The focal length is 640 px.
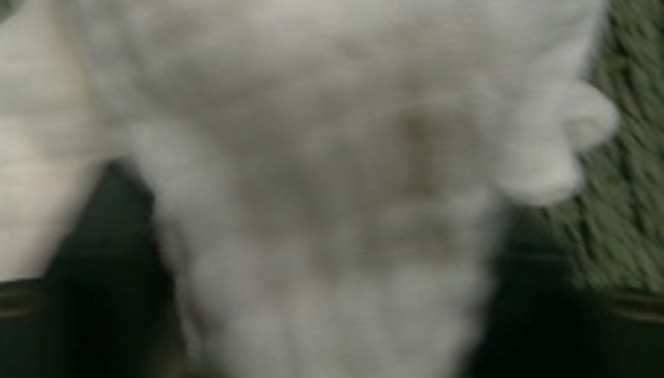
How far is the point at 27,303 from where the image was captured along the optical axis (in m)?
0.068

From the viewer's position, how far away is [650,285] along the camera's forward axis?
137mm

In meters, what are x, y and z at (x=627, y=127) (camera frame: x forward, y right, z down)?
(0.135, 0.058, -0.012)

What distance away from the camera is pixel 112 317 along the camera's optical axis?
0.076 meters

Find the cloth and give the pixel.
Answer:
[314, 86]

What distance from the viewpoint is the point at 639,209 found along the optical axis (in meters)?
0.136

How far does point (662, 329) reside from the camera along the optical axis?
0.076 m

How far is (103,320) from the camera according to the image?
0.249 feet

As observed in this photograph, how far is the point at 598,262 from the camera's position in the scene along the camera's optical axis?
0.135 metres

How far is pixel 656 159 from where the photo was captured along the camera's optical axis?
136 mm
